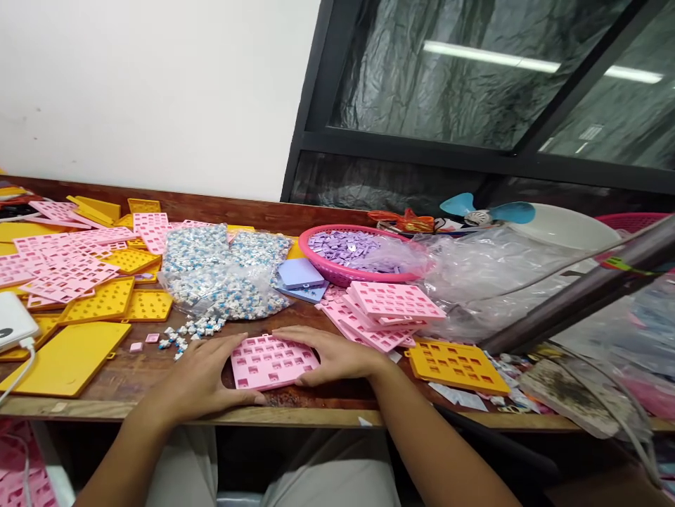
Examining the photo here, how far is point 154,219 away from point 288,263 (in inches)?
19.50

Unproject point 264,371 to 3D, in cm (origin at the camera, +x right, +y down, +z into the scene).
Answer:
(-11.0, 23.9, 32.3)

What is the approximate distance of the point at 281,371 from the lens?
33.4 centimetres

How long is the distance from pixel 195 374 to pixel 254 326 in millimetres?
178

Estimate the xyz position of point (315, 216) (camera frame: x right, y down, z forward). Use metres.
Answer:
(-0.082, -0.177, 0.821)

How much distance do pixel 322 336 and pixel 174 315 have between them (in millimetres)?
295

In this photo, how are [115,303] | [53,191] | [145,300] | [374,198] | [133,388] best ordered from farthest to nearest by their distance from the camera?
[374,198], [53,191], [145,300], [115,303], [133,388]

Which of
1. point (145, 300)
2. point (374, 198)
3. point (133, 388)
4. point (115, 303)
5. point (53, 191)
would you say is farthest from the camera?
point (374, 198)

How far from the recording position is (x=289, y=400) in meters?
0.32

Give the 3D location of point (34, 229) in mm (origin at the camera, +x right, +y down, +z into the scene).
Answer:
(-752, -84, 364)

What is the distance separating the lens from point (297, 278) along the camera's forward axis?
53.8 centimetres

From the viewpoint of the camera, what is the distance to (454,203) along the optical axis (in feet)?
3.13

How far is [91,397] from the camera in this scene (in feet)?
0.70

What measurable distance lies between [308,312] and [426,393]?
9.93 inches

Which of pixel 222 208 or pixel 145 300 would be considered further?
pixel 222 208

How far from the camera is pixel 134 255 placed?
45.9 centimetres

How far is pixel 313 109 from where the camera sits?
63.7 cm

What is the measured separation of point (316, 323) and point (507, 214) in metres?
0.76

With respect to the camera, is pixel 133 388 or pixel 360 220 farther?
pixel 360 220

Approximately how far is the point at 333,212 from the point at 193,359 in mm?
700

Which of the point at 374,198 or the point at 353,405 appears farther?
the point at 374,198

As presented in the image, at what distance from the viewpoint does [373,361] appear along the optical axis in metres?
0.33

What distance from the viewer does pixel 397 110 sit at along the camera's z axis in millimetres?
839
